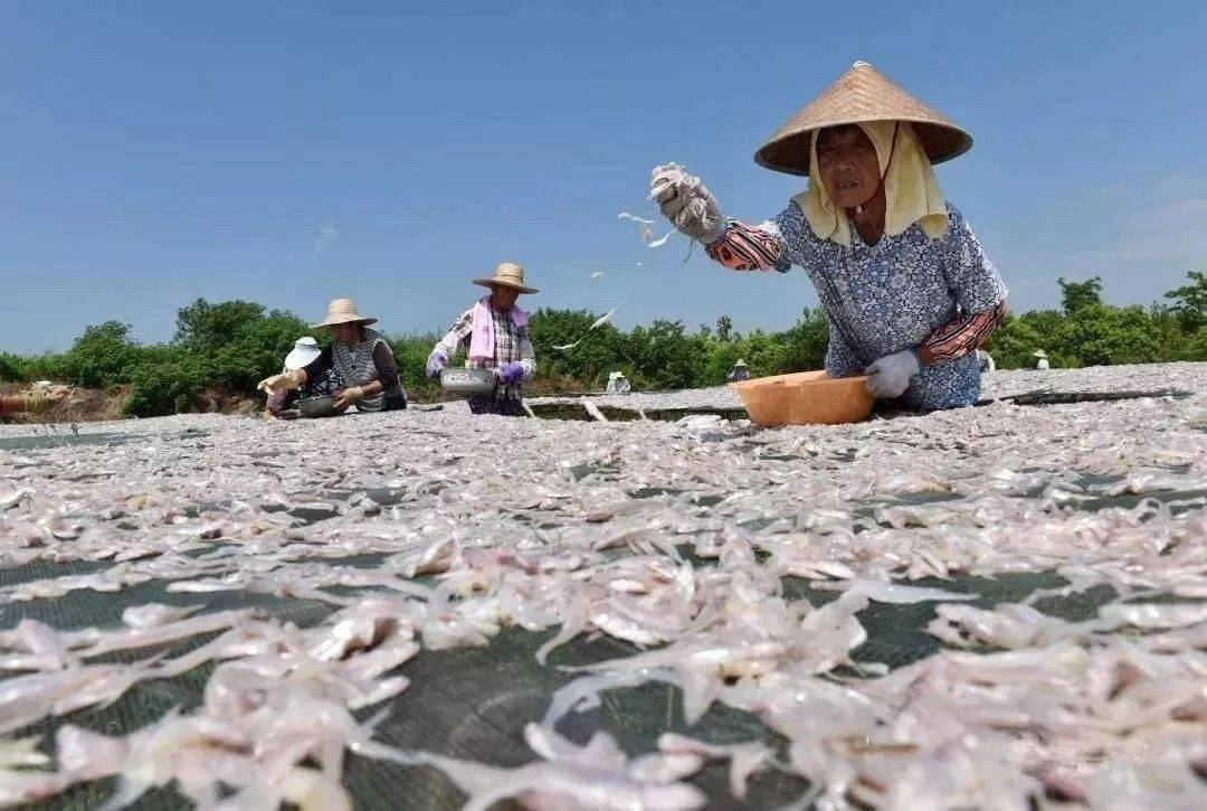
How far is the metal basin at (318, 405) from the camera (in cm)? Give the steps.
Opposite edges: (298, 409), (334, 405)
Real size ≈ 36.7 cm
Size in the image = √((334 - 298)² + (409 - 405)²) = 36 px
Focal length ≈ 820 px
Depth = focal length × real size / size in the image = 820 × 36.7 / 36 = 835.9 cm
